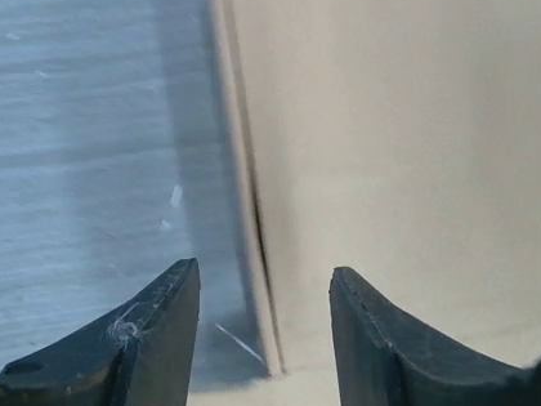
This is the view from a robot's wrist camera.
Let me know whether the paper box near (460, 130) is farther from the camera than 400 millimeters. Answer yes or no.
No
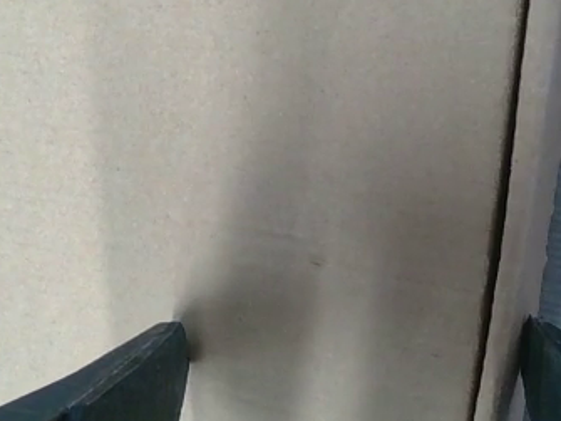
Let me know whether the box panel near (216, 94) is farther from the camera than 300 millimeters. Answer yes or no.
No
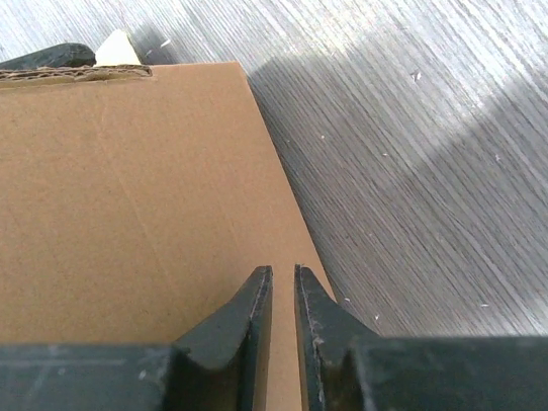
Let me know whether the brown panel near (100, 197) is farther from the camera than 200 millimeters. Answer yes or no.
No
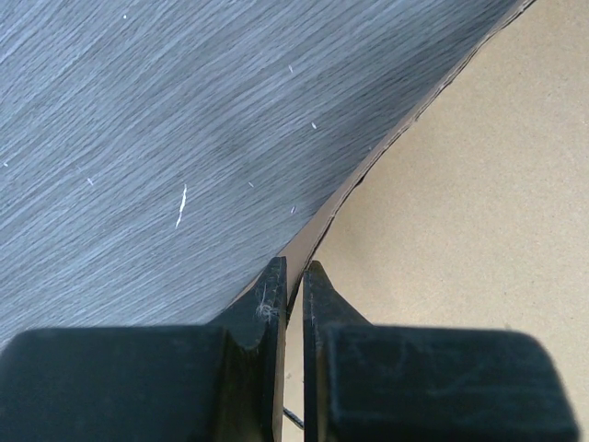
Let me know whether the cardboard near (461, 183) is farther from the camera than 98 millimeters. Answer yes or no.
Yes
